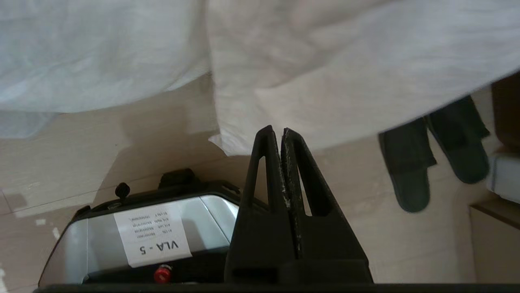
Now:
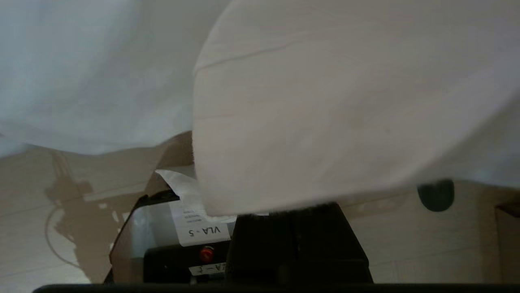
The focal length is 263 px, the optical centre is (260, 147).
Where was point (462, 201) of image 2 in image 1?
[437, 201]
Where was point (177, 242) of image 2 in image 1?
[125, 263]
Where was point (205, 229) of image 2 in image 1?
[160, 245]
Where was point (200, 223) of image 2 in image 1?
[153, 238]
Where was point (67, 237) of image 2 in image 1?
out of view
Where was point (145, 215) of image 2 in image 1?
[84, 230]
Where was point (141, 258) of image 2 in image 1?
[80, 284]
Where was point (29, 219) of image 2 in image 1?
out of view
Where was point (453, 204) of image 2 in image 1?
[429, 205]
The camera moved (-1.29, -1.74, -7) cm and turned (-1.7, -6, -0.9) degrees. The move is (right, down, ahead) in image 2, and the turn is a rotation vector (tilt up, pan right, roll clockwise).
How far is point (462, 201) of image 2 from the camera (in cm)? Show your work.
Same point in image 1: (437, 201)
Lens distortion: small
Without the rotation = (437, 201) rotated by (1.7, 6, 0.9) degrees = (478, 200)
Parallax in x = 478 - 462 = 16 px
Pixels from centre = 478 - 260 = 218 px
Depth = (focal length · move right - pixels from centre · move ahead) / parallax = (263 · (-1.29) - 218 · (-7)) / 16 = (-339.27 - (-1526)) / 16 = 1186.73 / 16 = 74.2 cm
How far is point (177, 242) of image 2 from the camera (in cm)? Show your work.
Same point in image 1: (125, 263)
Lens distortion: small
Without the rotation = (125, 263) rotated by (1.7, 6, 0.9) degrees = (158, 247)
Parallax in x = 158 - 177 = -19 px
Pixels from centre = 158 - 260 = -102 px
Depth = (focal length · move right - pixels from centre · move ahead) / parallax = (263 · (-1.29) - (-102) · (-7)) / (-19) = (-339.27 - 714) / (-19) = -1053.27 / (-19) = 55.4 cm
